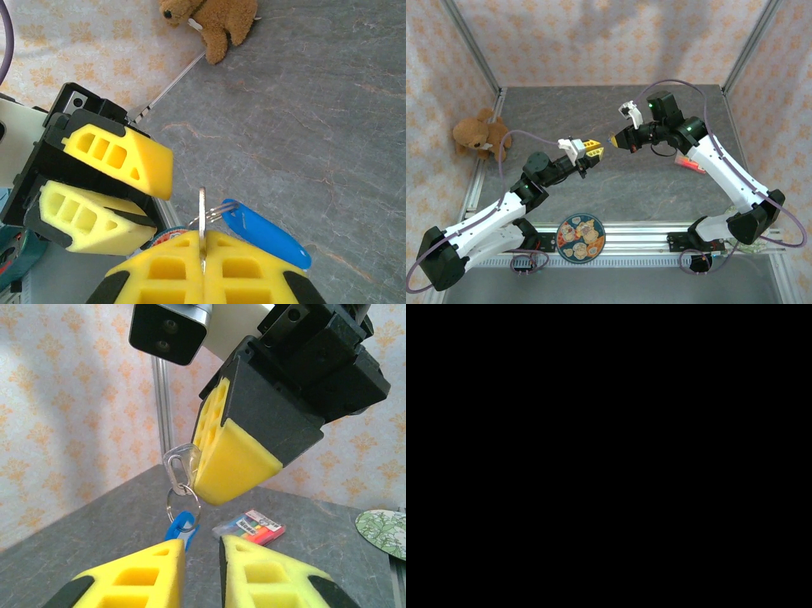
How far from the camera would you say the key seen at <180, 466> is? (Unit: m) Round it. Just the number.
0.12

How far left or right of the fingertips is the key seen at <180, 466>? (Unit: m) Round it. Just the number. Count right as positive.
-0.01

